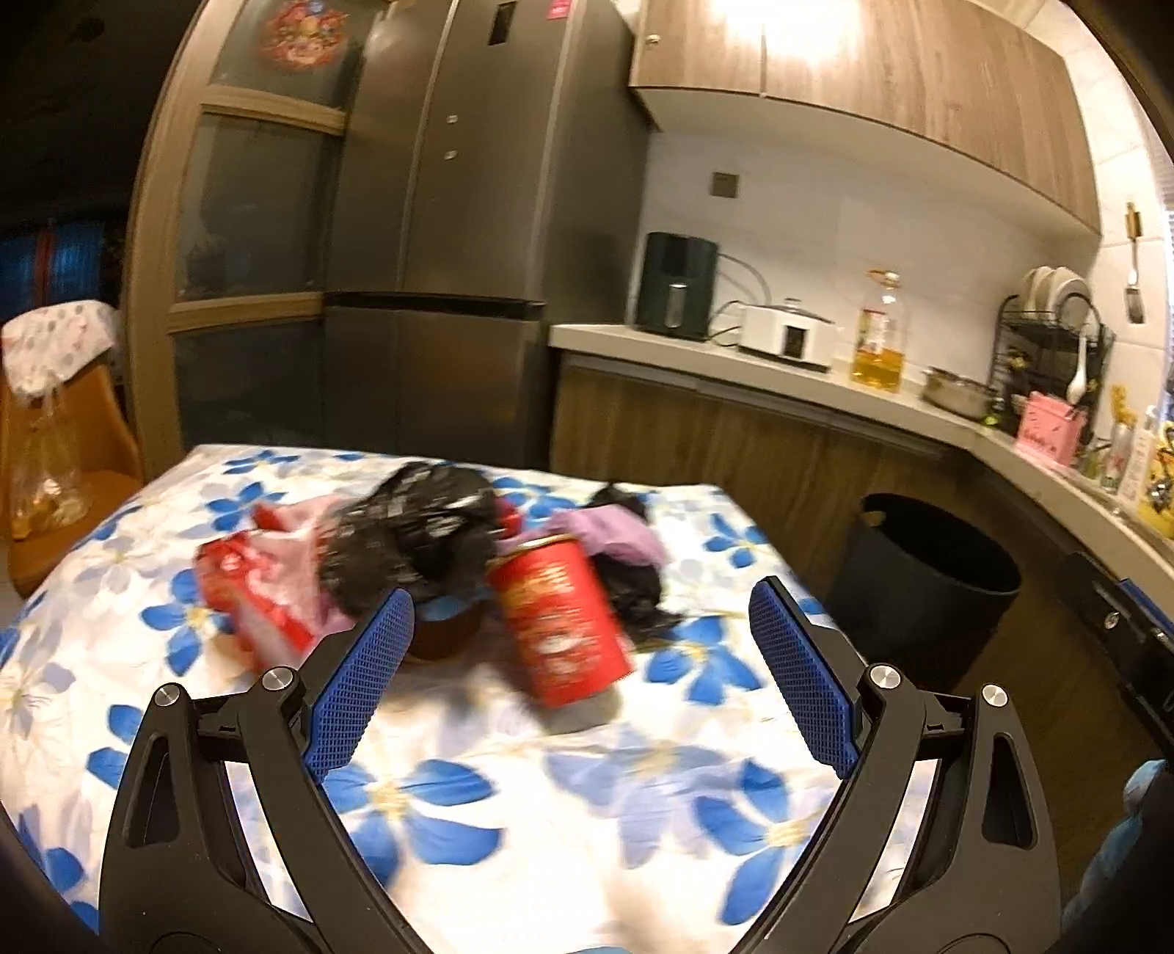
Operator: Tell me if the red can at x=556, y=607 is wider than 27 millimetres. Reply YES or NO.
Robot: YES.
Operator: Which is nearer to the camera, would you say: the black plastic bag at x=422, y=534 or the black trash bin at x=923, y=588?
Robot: The black plastic bag.
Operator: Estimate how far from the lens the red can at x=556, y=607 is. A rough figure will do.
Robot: 21 centimetres.
